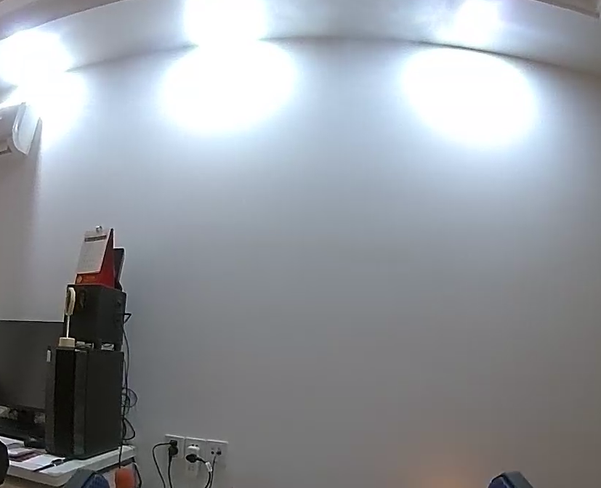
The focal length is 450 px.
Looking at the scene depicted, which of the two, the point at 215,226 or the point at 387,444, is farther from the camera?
the point at 215,226

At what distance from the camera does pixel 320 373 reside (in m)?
1.495

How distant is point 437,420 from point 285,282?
0.726 metres

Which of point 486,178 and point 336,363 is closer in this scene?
point 336,363

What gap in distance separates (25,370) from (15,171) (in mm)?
1049

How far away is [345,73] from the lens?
183.4 centimetres

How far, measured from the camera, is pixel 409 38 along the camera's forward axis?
6.042 feet

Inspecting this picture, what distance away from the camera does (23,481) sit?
0.958 metres

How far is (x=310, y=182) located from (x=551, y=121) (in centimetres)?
109.9

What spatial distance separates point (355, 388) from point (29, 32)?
2190 millimetres

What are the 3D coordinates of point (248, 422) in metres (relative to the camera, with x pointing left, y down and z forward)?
(0.182, 0.617, 1.467)

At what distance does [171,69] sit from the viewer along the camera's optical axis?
1948mm

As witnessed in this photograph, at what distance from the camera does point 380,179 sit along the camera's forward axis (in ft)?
5.501

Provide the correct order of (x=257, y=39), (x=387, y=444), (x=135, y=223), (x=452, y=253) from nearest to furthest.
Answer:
(x=387, y=444) < (x=452, y=253) < (x=135, y=223) < (x=257, y=39)

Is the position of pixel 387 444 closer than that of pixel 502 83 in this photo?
Yes

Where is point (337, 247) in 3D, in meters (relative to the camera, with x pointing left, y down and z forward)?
(-0.132, 0.013, 1.616)

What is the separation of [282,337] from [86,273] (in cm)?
72.7

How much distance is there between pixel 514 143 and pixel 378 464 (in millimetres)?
1370

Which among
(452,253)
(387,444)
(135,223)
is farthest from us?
(135,223)

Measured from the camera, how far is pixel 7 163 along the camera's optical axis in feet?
6.356

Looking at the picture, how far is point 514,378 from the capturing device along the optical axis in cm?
142.6

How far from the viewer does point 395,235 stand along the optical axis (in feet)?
5.284

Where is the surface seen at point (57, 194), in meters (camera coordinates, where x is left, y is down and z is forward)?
(1.089, -0.274, 1.825)
